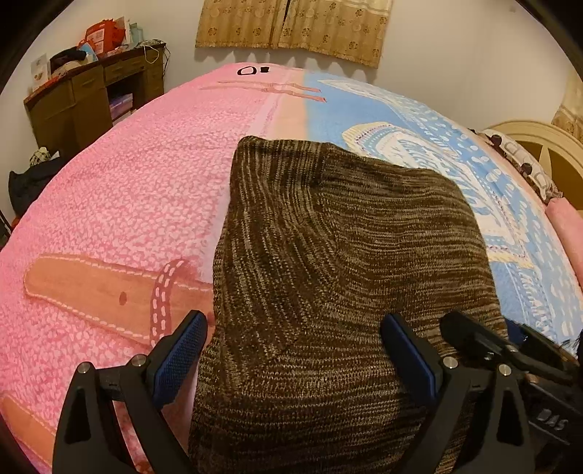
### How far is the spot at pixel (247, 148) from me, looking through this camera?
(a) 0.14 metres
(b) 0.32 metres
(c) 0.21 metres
a

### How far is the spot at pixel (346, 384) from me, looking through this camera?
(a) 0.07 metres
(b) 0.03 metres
a

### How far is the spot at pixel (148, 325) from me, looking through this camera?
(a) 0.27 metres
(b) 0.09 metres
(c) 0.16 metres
b

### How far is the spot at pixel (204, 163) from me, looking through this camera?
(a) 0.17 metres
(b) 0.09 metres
a

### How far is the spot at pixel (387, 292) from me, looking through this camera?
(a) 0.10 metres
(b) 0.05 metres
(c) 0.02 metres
a

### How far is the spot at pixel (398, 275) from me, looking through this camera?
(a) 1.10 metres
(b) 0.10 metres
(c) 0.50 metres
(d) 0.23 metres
b

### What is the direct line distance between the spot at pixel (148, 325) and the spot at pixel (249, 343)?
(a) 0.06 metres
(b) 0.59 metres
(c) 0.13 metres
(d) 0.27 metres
a

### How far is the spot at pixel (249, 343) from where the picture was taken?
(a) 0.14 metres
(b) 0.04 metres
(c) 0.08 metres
c

